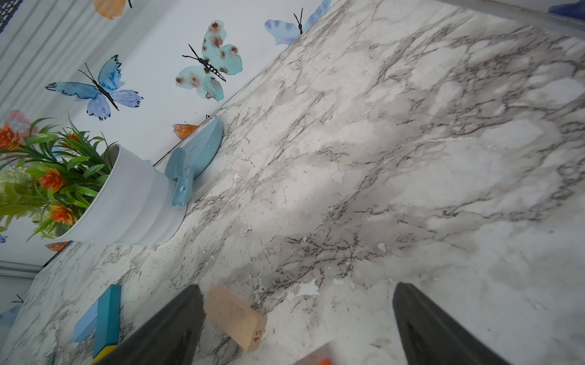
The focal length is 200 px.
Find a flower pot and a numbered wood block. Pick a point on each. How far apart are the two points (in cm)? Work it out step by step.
Flower pot: pixel (131, 214), depth ≈ 26.6 cm
Numbered wood block: pixel (232, 314), depth ≈ 19.9 cm
Gap across the image ≈ 17.2 cm
Depth gap = 26.6 − 19.9 = 6.7 cm
Straight-line distance = √(gap across the image² + depth gap²) = √(17.2² + 6.7²) = 18.5 cm
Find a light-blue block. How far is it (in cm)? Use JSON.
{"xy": [84, 328], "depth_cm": 32.4}
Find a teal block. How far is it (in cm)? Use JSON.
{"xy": [108, 303], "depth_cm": 31.6}
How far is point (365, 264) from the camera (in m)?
0.17
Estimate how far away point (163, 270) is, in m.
0.31
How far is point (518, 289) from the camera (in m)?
0.12
